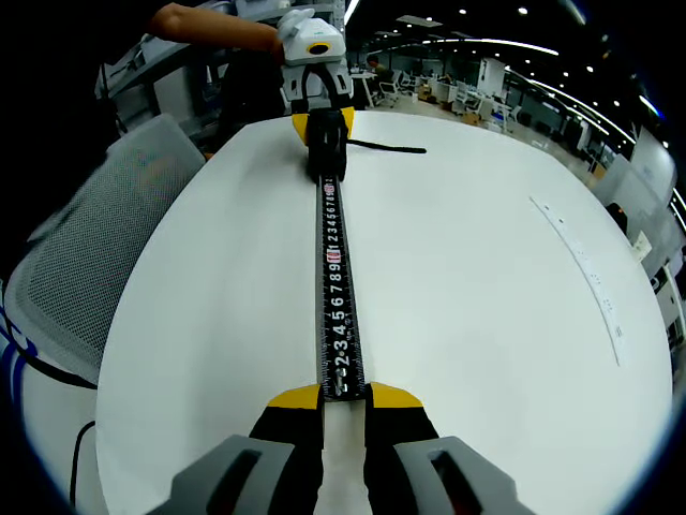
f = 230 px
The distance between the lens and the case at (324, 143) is 8.9 in.
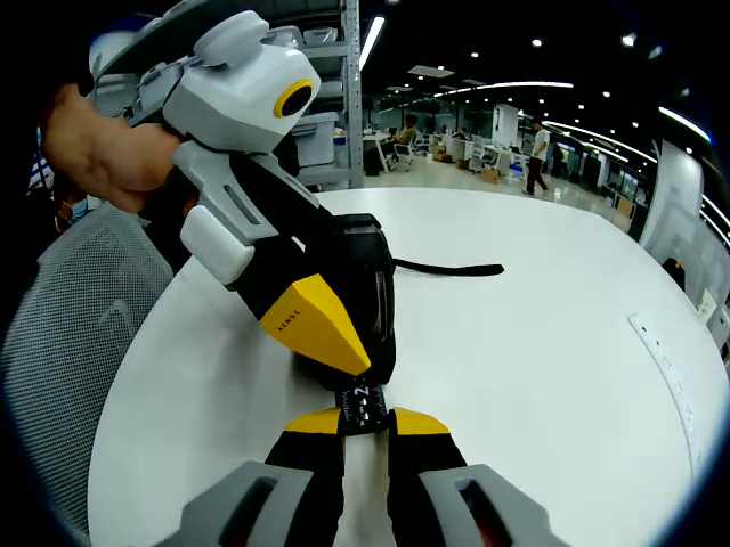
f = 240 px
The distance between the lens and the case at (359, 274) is 4.2 in.
